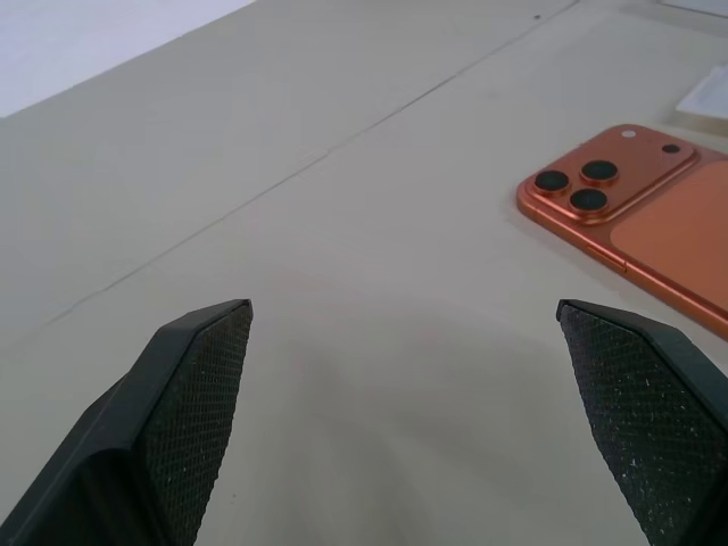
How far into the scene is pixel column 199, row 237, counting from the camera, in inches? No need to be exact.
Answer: Roughly 10 inches.
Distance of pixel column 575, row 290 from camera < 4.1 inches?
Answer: Nope.
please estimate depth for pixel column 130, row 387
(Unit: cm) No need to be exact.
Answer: I'd estimate 6 centimeters.
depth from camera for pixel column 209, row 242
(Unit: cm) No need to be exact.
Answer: Its depth is about 24 centimeters.
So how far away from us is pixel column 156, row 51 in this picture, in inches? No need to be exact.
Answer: 20 inches, roughly.
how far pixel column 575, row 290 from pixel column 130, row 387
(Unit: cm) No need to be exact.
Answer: Around 15 centimeters.
